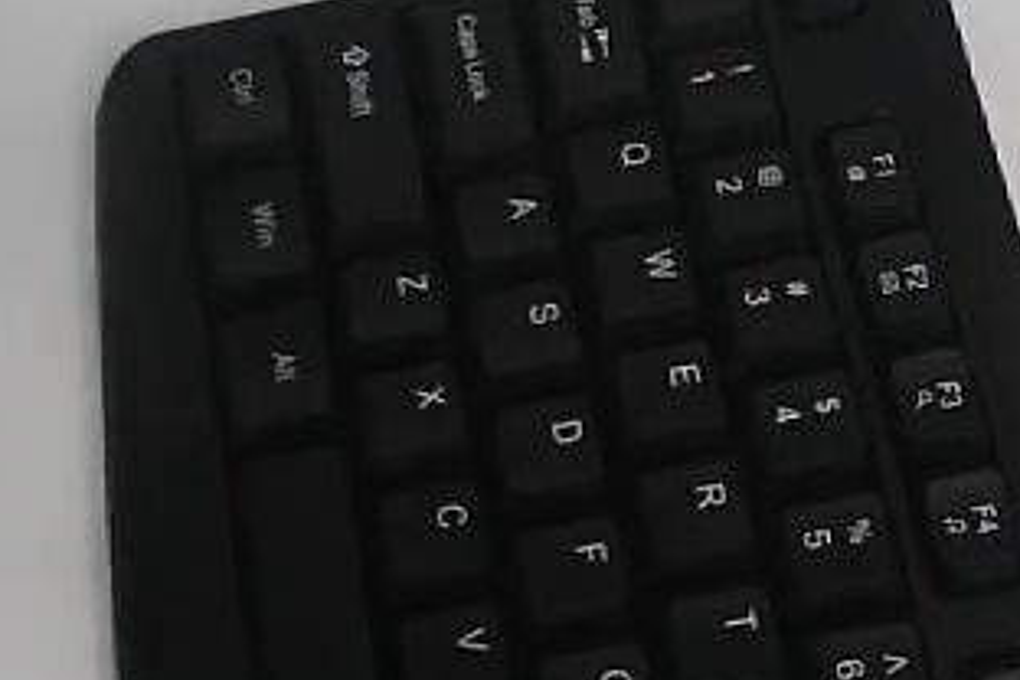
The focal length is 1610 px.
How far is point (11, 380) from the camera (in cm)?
26.3
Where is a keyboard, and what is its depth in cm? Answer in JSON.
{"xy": [573, 315], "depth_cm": 24.4}
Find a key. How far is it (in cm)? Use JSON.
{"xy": [276, 357], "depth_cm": 24.3}
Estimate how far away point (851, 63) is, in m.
0.255
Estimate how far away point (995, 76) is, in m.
0.274
